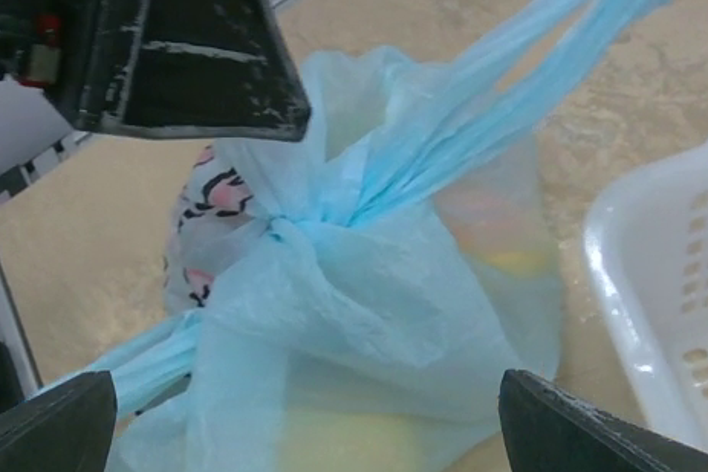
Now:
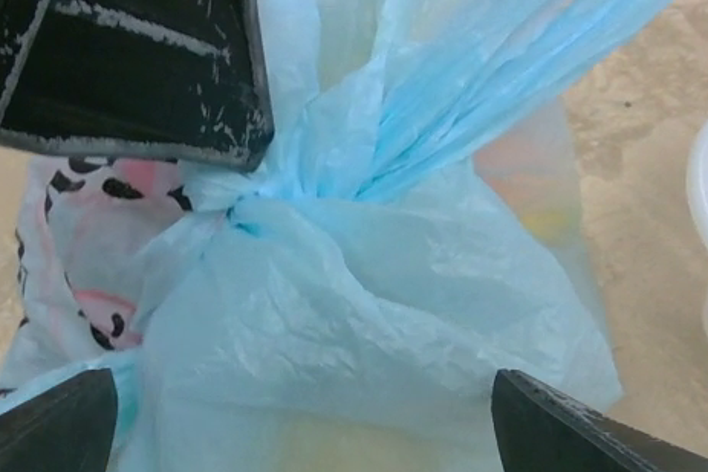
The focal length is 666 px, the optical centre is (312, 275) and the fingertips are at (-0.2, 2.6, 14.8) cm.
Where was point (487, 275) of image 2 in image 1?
[411, 281]
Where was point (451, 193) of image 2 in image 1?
[403, 223]
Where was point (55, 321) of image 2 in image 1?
[178, 305]
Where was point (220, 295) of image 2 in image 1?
[243, 276]
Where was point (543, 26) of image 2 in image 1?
[466, 118]
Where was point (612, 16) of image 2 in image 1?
[517, 111]
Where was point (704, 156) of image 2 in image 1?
[586, 220]
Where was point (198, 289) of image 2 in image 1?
[234, 270]
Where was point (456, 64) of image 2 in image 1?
[408, 141]
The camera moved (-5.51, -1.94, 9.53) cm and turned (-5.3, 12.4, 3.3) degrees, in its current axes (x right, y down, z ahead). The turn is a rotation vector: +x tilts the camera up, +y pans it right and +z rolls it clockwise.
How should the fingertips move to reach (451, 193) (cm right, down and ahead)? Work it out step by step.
Same point in image 1: (403, 223)
Lens distortion: small
Without the rotation = (403, 223) rotated by (5.3, -12.4, -3.3) degrees = (253, 160)
Parallax in x = 253 - 451 = -198 px
Pixels from centre = 253 - 312 = -59 px
Depth = (focal length * move right - pixels from centre * move ahead) / parallax = (666 * (-5.51) - (-59) * 9.53) / (-198) = (-3669.66 - (-562.27)) / (-198) = -3107.39 / (-198) = 15.7 cm
Right of the camera = (x - centre x) * depth / focal length = (451 - 312) * 15.7 / 666 = 3.3 cm
Down from the camera = (y - centre y) * depth / focal length = (193 - 275) * 15.7 / 666 = -1.9 cm
From the fingertips = (right, down, depth) - fingertips = (3.3, -1.9, 15.7) - (-0.2, 2.6, 14.8) = (3.5, -4.5, 0.9) cm
Between the fingers? no
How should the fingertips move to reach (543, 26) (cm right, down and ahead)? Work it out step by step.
Same point in image 1: (466, 118)
Lens distortion: small
Without the rotation = (466, 118) rotated by (5.3, -12.4, -3.3) degrees = (310, 51)
Parallax in x = 310 - 543 = -233 px
Pixels from centre = 310 - 312 = -2 px
Depth = (focal length * move right - pixels from centre * move ahead) / parallax = (666 * (-5.51) - (-2) * 9.53) / (-233) = (-3669.66 - (-19.06)) / (-233) = -3650.6 / (-233) = 15.7 cm
Right of the camera = (x - centre x) * depth / focal length = (543 - 312) * 15.7 / 666 = 5.4 cm
Down from the camera = (y - centre y) * depth / focal length = (26 - 275) * 15.7 / 666 = -5.9 cm
From the fingertips = (right, down, depth) - fingertips = (5.4, -5.9, 15.7) - (-0.2, 2.6, 14.8) = (5.6, -8.5, 0.9) cm
Between the fingers? no
